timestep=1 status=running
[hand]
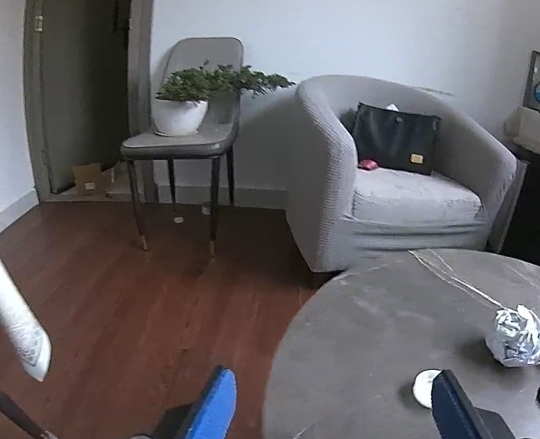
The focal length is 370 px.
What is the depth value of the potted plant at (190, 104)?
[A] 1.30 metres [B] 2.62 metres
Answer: [A]
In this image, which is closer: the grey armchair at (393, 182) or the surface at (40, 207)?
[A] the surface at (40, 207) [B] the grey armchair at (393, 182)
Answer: [B]
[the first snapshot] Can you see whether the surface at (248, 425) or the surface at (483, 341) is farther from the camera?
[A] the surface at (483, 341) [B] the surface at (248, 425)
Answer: [B]
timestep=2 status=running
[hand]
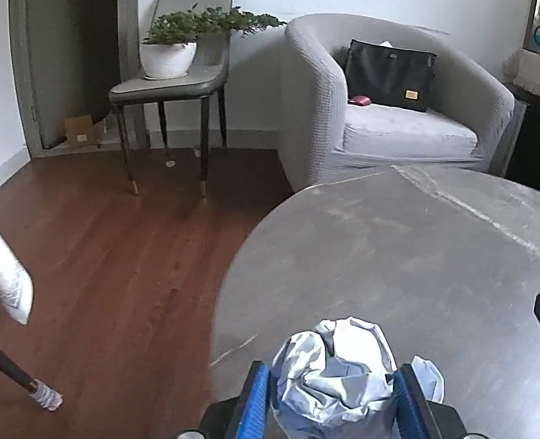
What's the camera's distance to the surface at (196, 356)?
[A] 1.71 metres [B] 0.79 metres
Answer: [B]
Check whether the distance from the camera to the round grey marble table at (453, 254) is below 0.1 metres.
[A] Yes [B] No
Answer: [B]
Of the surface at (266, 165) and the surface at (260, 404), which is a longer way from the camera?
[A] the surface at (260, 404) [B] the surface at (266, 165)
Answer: [B]
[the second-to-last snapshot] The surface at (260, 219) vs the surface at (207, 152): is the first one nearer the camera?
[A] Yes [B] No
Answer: [B]
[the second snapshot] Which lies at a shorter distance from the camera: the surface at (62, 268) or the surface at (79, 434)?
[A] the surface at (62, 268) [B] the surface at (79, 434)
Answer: [B]
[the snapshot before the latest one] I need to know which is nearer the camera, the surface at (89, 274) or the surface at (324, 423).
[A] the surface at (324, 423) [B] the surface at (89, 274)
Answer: [A]
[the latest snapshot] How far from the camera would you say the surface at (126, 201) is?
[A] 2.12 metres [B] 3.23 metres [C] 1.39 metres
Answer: [C]
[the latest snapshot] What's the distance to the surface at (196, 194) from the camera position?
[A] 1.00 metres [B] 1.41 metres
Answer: [B]
